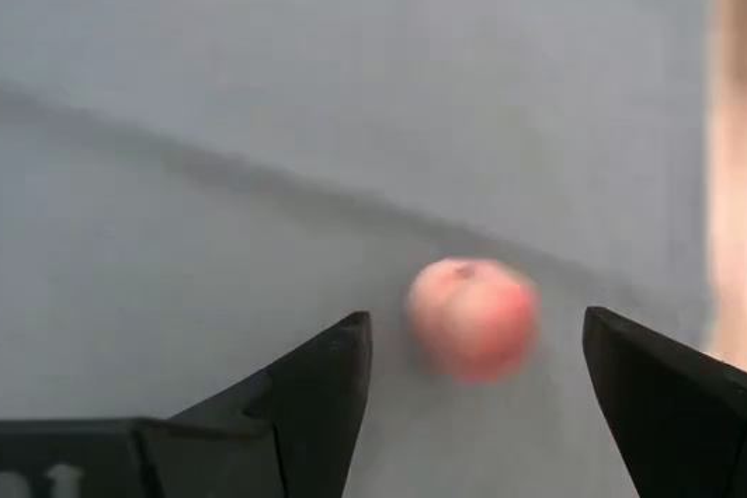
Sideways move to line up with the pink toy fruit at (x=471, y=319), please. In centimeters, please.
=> left: 0.1
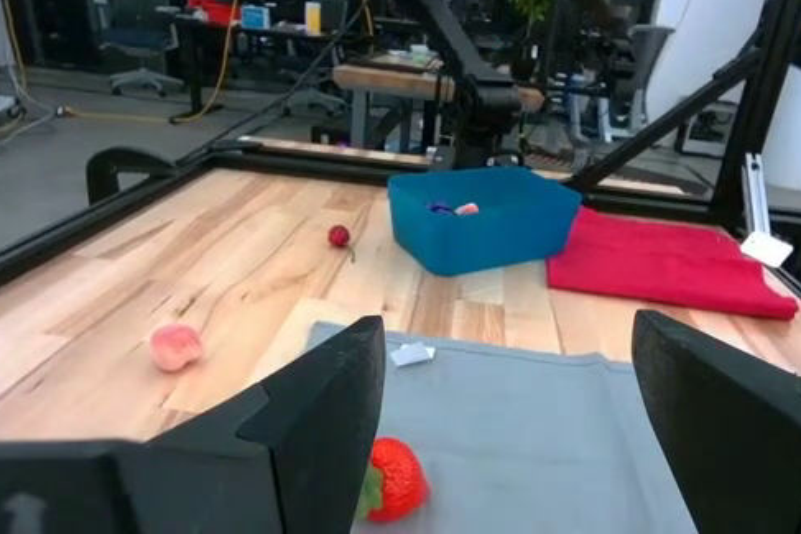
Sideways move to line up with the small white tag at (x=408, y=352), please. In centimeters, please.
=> left: 4.8
